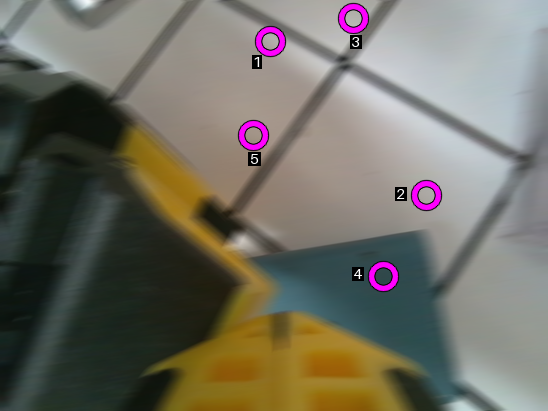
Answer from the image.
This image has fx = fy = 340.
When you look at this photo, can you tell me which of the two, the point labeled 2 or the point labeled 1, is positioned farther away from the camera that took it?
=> The farther one is the point labeled 1.
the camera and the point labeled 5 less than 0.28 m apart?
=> Yep
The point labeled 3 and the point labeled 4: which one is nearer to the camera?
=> The point labeled 4 is in front.
